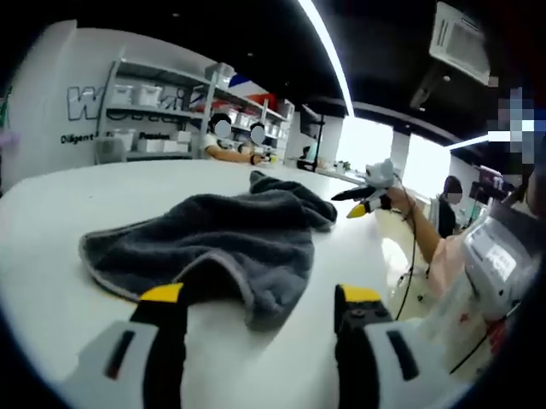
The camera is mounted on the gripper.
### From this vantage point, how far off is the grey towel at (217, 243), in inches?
Roughly 9.2 inches

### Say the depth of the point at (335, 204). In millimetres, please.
Roughly 621 millimetres

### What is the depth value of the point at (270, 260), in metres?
Roughly 0.231 metres

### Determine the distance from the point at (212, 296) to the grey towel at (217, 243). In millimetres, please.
Roughly 89 millimetres

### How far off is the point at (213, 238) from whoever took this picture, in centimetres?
Roughly 23.7 centimetres

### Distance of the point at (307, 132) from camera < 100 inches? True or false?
True

